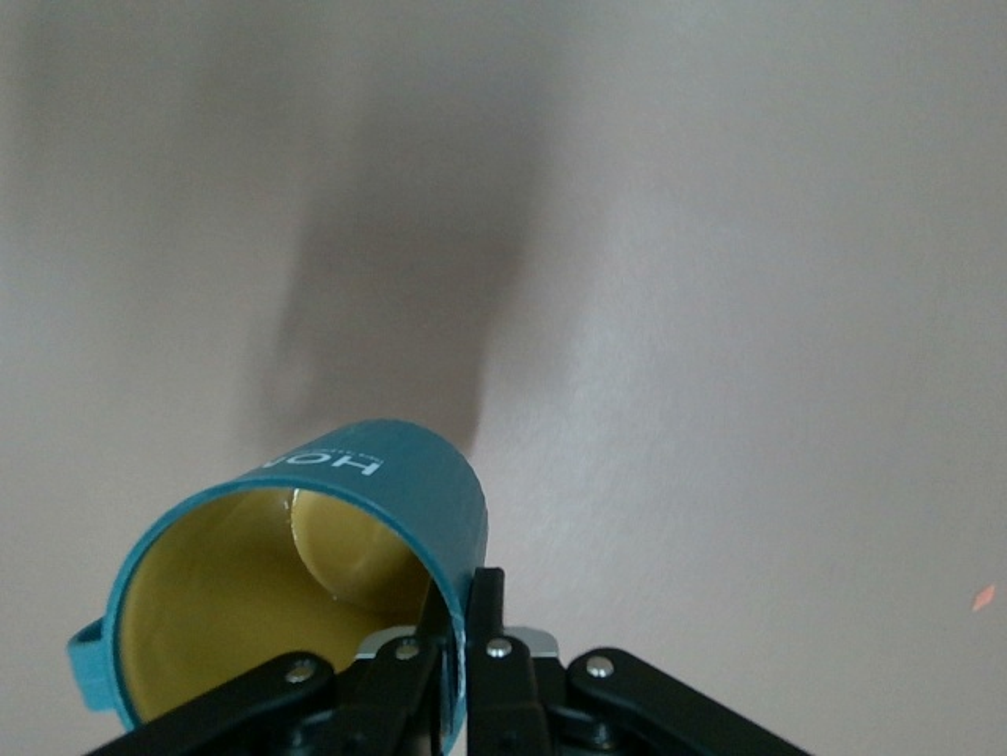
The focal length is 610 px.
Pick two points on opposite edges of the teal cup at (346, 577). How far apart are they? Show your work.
Actual size ≈ 7.7 cm
Edge pixels: (122, 568), (468, 583)
Apparent size = sqrt((468 - 122)^2 + (583 - 568)^2) = 346 px
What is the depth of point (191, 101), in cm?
27.6
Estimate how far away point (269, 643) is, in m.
0.184
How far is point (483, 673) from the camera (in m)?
0.110
